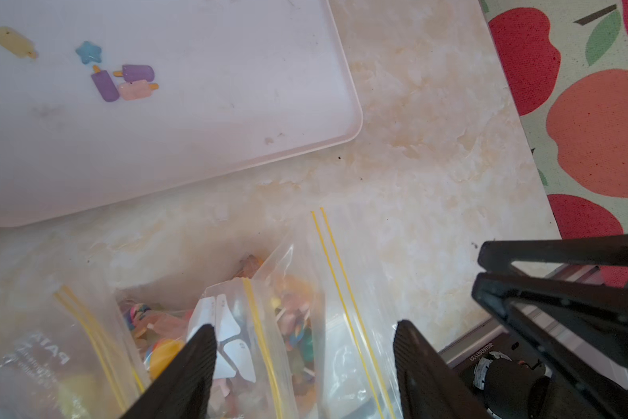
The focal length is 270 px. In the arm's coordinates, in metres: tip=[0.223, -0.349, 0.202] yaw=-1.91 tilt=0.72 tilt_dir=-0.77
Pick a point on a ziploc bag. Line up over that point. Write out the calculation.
Ziploc bag: at (238, 374)
Going straight down, the gripper lands at: (237, 268)
Gap right in the picture ≈ -0.007 m
Gap up in the picture ≈ -0.055 m
Picture right, in the arm's axes = (cos(yaw), sin(yaw)) = (cos(-1.91), sin(-1.91)) = (-0.333, -0.943)
Picture up, in the arm's axes = (-sin(yaw), cos(yaw)) = (0.943, -0.333)
Move = gap right × picture right + gap up × picture up = -0.007 × (-0.333, -0.943) + (-0.055) × (0.943, -0.333) = (-0.050, 0.025) m
Target = tip + move = (0.223, -0.349) + (-0.050, 0.025) = (0.173, -0.324) m
Distance to move = √((-0.050)² + 0.025²) = 0.056 m
Lined up before moving (within 0.02 m)? 0.056 ≥ 0.02, so no
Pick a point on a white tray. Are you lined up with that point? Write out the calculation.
White tray: at (222, 17)
Going straight down, the gripper lands at: (237, 268)
Gap right in the picture ≈ -0.027 m
Gap up in the picture ≈ 0.263 m
Picture right, in the arm's axes = (cos(yaw), sin(yaw)) = (cos(-1.91), sin(-1.91)) = (-0.333, -0.943)
Picture up, in the arm's axes = (-sin(yaw), cos(yaw)) = (0.943, -0.333)
Move = gap right × picture right + gap up × picture up = -0.027 × (-0.333, -0.943) + 0.263 × (0.943, -0.333) = (0.257, -0.062) m
Target = tip + move = (0.223, -0.349) + (0.257, -0.062) = (0.480, -0.411) m
Distance to move = √(0.257² + (-0.062)²) = 0.264 m
Lined up (within 0.02 m)? 0.264 ≥ 0.02, so no
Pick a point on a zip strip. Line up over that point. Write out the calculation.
Zip strip: at (312, 211)
Going straight down, the gripper lands at: (237, 268)
Gap right in the picture ≈ 0.082 m
Gap up in the picture ≈ 0.058 m
Picture right, in the arm's axes = (cos(yaw), sin(yaw)) = (cos(-1.91), sin(-1.91)) = (-0.333, -0.943)
Picture up, in the arm's axes = (-sin(yaw), cos(yaw)) = (0.943, -0.333)
Move = gap right × picture right + gap up × picture up = 0.082 × (-0.333, -0.943) + 0.058 × (0.943, -0.333) = (0.027, -0.097) m
Target = tip + move = (0.223, -0.349) + (0.027, -0.097) = (0.250, -0.446) m
Distance to move = √(0.027² + (-0.097)²) = 0.101 m
Lined up before moving (within 0.02 m)? 0.101 ≥ 0.02, so no
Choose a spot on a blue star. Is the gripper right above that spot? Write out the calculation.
Blue star: at (90, 52)
Going straight down, the gripper lands at: (237, 268)
Gap right in the picture ≈ -0.147 m
Gap up in the picture ≈ 0.195 m
Picture right, in the arm's axes = (cos(yaw), sin(yaw)) = (cos(-1.91), sin(-1.91)) = (-0.333, -0.943)
Picture up, in the arm's axes = (-sin(yaw), cos(yaw)) = (0.943, -0.333)
Move = gap right × picture right + gap up × picture up = -0.147 × (-0.333, -0.943) + 0.195 × (0.943, -0.333) = (0.233, 0.074) m
Target = tip + move = (0.223, -0.349) + (0.233, 0.074) = (0.456, -0.275) m
Distance to move = √(0.233² + 0.074²) = 0.244 m
Lined up (within 0.02 m)? 0.244 ≥ 0.02, so no
